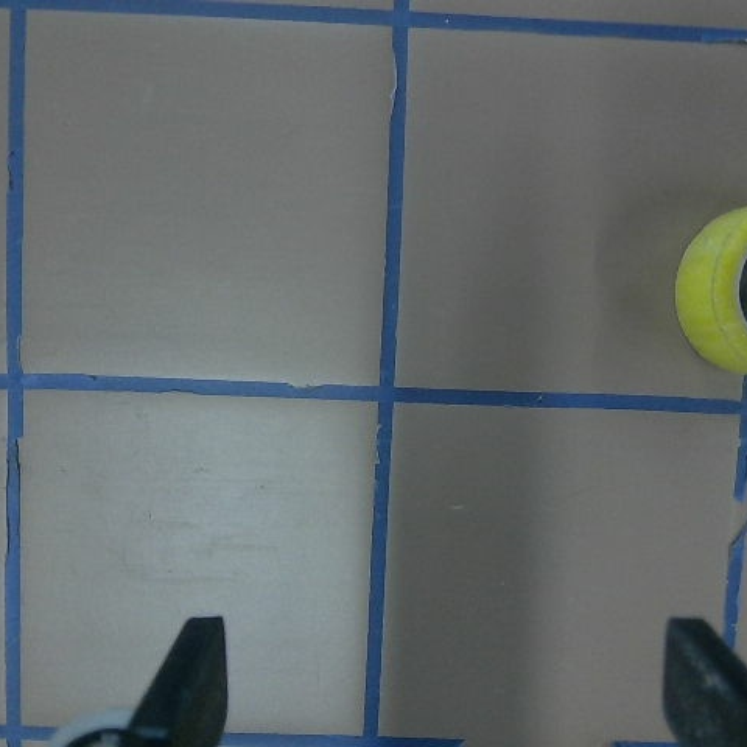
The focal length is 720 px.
Input: what depth is the tape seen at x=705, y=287 at
Output: 433 millimetres
Input: Sideways distance, fingertips to the tape?
Output: right by 178 millimetres
